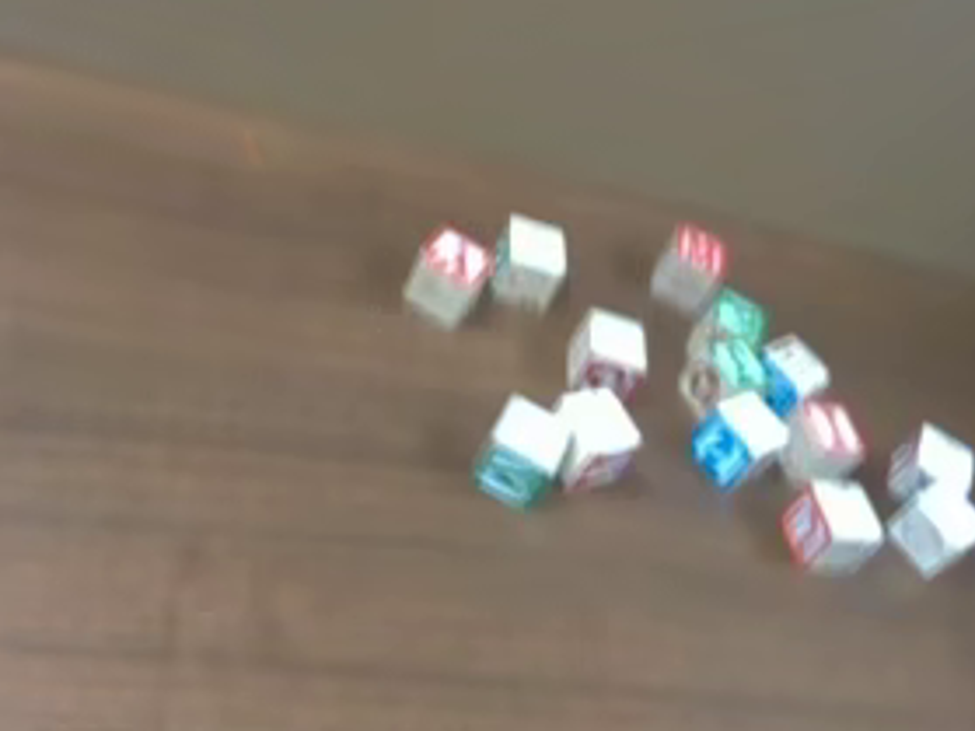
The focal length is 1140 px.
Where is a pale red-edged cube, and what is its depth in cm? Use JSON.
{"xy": [449, 278], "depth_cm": 54.6}
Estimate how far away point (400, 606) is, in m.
0.44
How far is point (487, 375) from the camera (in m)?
0.55
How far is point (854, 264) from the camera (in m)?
0.74
